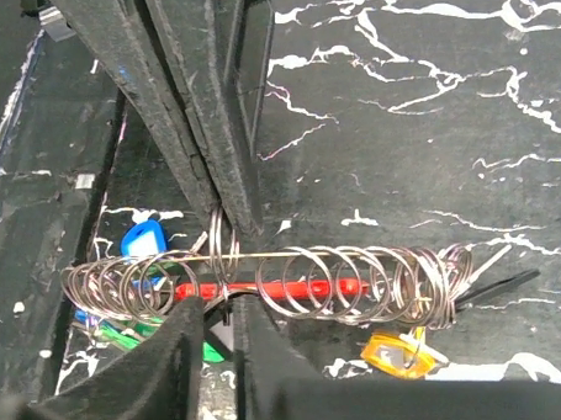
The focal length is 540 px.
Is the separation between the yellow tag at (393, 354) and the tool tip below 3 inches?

no

